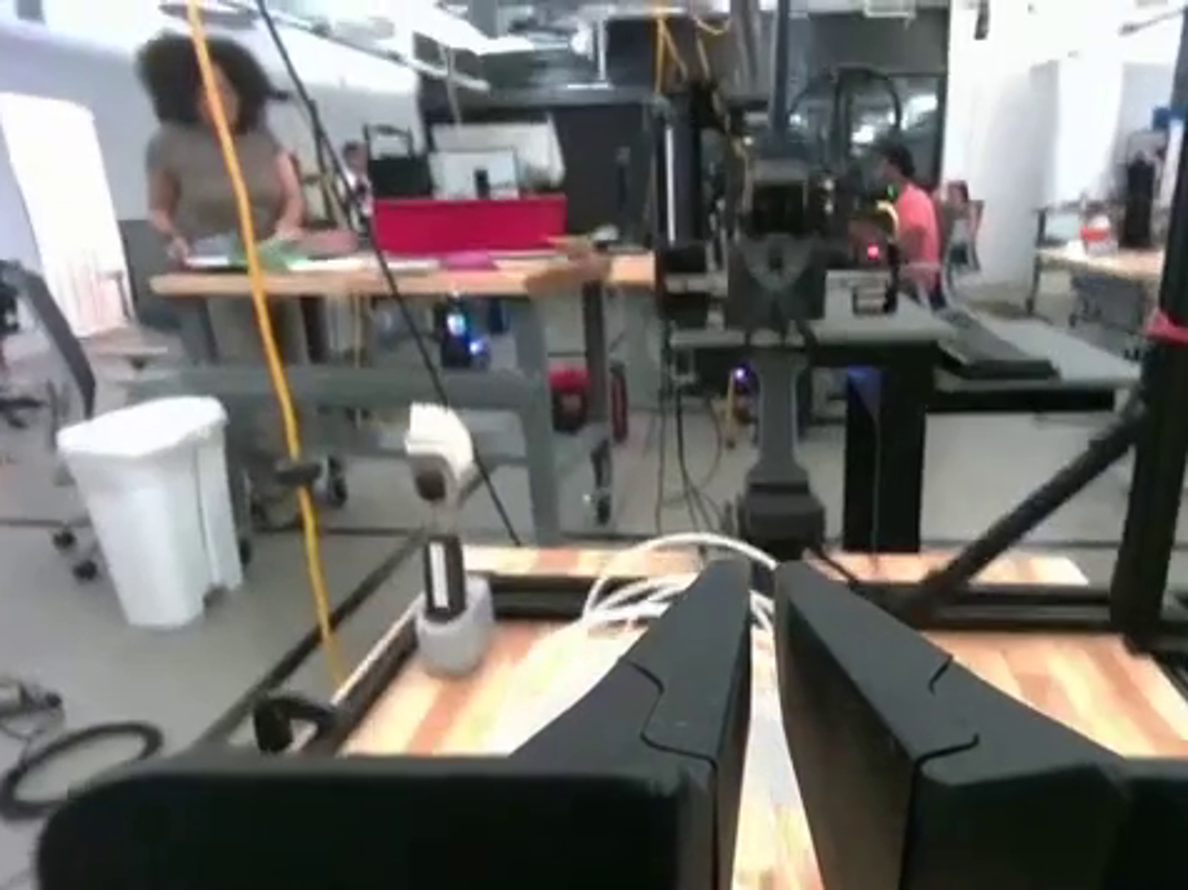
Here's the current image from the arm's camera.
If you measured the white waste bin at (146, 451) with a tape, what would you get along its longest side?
around 27.5 in

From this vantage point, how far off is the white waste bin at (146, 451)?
Somewhere near 92.8 in.

